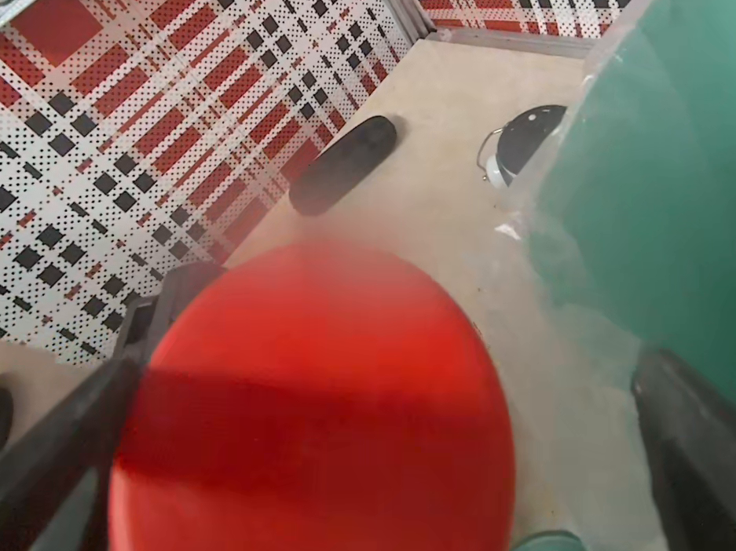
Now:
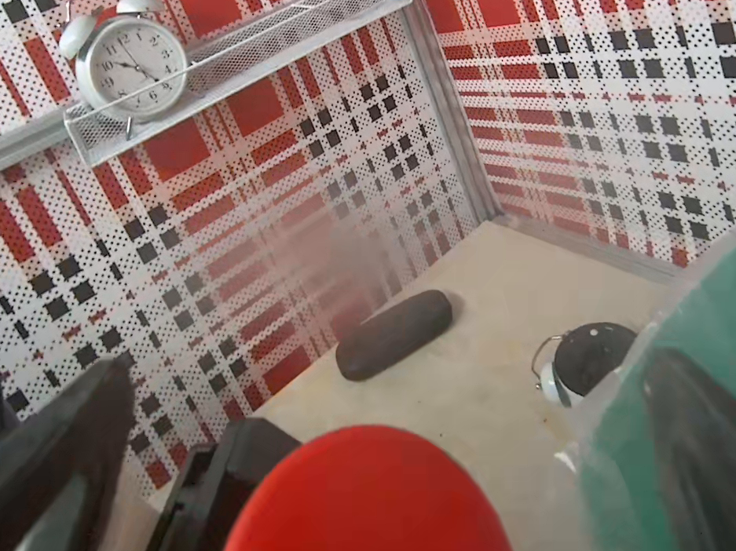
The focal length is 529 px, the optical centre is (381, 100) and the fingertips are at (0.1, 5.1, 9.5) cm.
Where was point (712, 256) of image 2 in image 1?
out of view
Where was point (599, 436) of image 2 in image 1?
[542, 200]
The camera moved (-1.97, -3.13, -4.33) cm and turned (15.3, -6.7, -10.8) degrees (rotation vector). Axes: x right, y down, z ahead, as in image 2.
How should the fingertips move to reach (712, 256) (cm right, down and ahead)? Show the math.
Same point in image 1: out of view, so can't triangulate
Depth by eye ≈ 27.4 cm
Right of the camera ≈ 17.1 cm
Down from the camera ≈ 7.6 cm
From the fingertips = (right, down, depth) − fingertips = (17.1, 7.6, 27.4) − (0.1, 5.1, 9.5) = (17.0, 2.5, 17.9) cm
Between the fingers? no
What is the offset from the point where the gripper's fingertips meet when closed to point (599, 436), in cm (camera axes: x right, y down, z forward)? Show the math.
Same point in image 1: (542, 200)
Lens distortion: small, but non-square pixels can throw off triangulation
Depth by eye ≈ 20.8 cm
Right of the camera ≈ 8.6 cm
Down from the camera ≈ 12.4 cm
From the fingertips = (right, down, depth) − fingertips = (8.6, 12.4, 20.8) − (0.1, 5.1, 9.5) = (8.5, 7.3, 11.3) cm
Between the fingers? no
